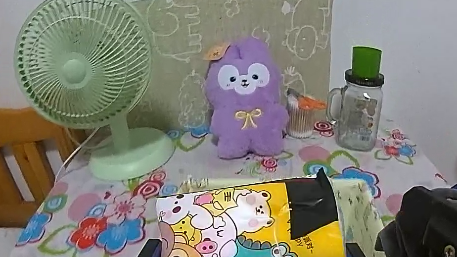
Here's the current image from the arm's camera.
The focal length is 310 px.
Which way the cartoon tissue pack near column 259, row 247 moves to reach the green fan, left or right in the image: left.
Pushing the green fan to the purple plush toy moves it, in depth from the camera, farther
Pushing the cartoon tissue pack to the purple plush toy moves it, in depth from the camera, farther
The horizontal direction the green fan must move in the image to reach the purple plush toy is right.
